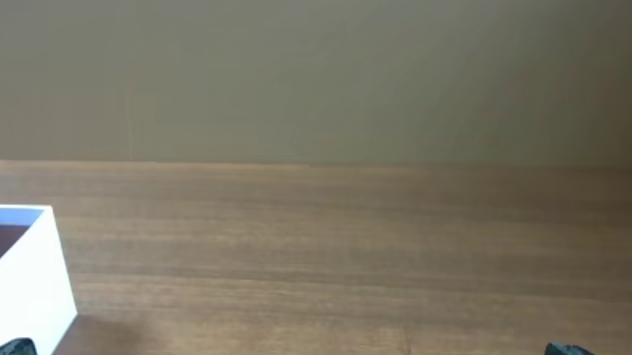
From where the picture was taken, the spot at pixel column 602, row 314 is about 0.40 meters away.
In camera coordinates, the spot at pixel column 597, row 210 has a depth of 0.55 meters.
A straight line from the spot at pixel column 557, row 293 to the spot at pixel column 420, row 75 would be 0.28 meters long.
Behind the spot at pixel column 557, row 293, at a greater camera distance, sits the spot at pixel column 356, row 99, by 0.18 meters.
The distance from the camera to the spot at pixel column 256, row 261 is 0.45 meters.
The range from the camera to the spot at pixel column 365, row 123 is 0.62 meters.
As the crow flies, the spot at pixel column 356, row 99 to the spot at pixel column 256, row 261 is 0.24 meters.
The depth at the spot at pixel column 420, row 75 is 0.59 meters.
